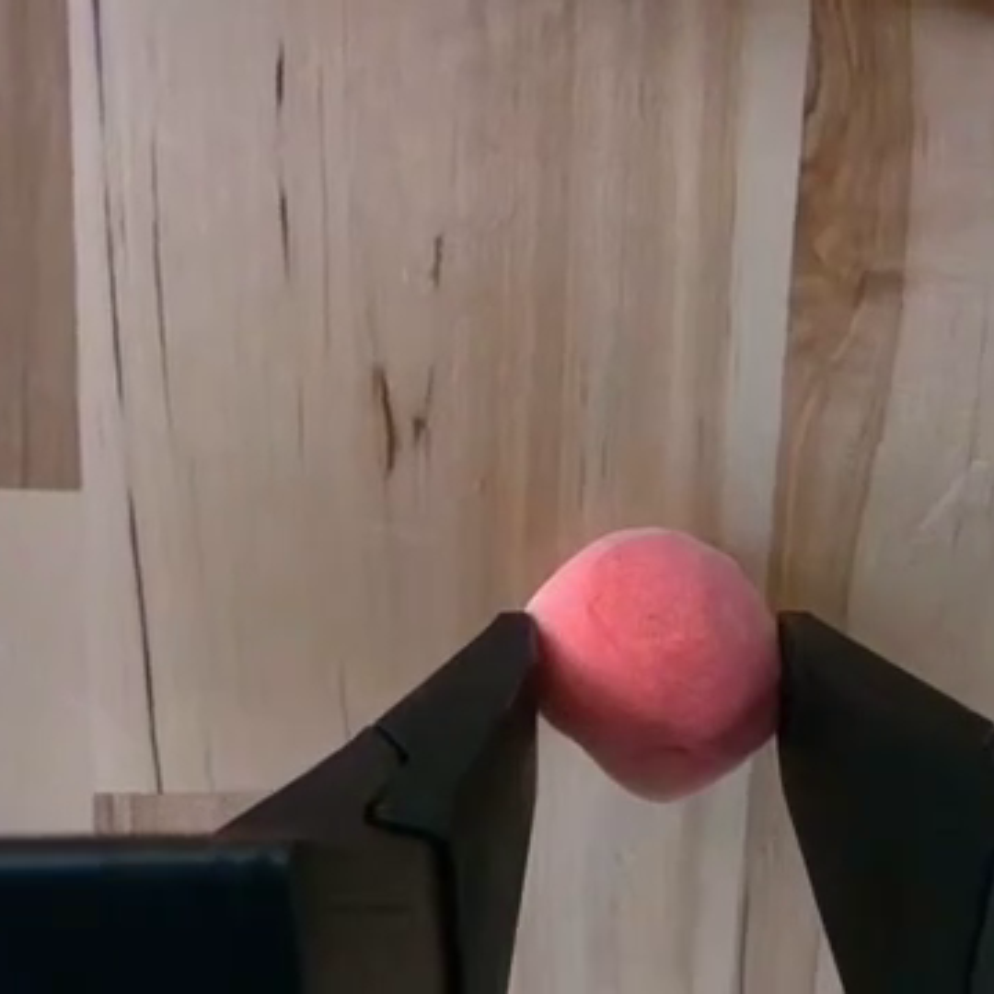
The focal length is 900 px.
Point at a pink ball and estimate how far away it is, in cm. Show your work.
Position in the image: (658, 636)
Edge pixels: (574, 556), (738, 761)
Size in pixels = √((738 - 574)² + (761 - 556)²) = 263 px
Real size ≈ 3.0 cm
Depth = focal length · real size / size in pixels = 900 · 3.0 / 263 = 10.3 cm
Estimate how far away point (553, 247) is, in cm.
11.5
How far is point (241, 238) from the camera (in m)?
0.110
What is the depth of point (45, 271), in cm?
10.8
